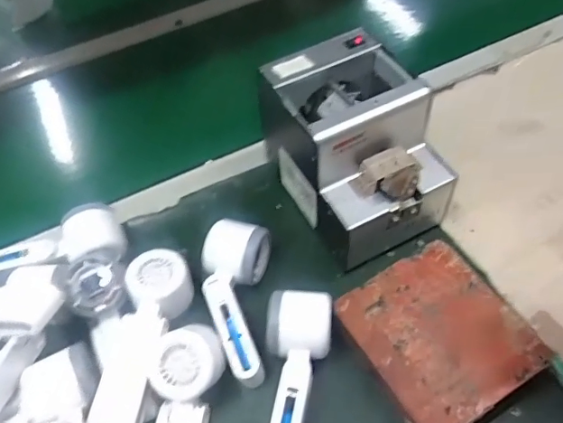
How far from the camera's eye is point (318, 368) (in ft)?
1.51

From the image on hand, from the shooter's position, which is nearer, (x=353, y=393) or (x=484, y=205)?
(x=353, y=393)

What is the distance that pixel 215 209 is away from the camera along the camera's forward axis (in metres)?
0.57

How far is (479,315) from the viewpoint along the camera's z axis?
446 millimetres

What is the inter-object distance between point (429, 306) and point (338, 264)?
106 mm

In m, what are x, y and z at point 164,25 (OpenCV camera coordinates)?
(-0.183, -0.291, 0.805)

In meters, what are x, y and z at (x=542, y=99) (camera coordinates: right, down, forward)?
(0.336, -0.143, 0.660)

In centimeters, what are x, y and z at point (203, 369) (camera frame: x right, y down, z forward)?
(-6.4, 12.9, 42.0)

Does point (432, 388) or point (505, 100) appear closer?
point (432, 388)

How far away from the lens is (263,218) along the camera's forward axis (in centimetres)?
57.4

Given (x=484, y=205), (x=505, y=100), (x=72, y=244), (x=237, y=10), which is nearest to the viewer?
(x=72, y=244)

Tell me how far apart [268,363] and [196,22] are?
1.934ft

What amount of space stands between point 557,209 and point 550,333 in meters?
0.16

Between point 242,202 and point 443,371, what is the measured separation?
28.2 cm

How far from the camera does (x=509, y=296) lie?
0.49m

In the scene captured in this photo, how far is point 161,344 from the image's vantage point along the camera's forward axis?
0.43 m

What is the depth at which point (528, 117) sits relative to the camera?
25.31 inches

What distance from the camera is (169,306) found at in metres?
0.47

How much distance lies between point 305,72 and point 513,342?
0.30 meters

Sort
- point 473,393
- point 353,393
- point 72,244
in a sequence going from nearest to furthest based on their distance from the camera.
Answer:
point 473,393 < point 353,393 < point 72,244

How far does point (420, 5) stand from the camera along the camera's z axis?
1.09 metres

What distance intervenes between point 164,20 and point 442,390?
0.67 m

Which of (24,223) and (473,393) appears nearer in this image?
(473,393)
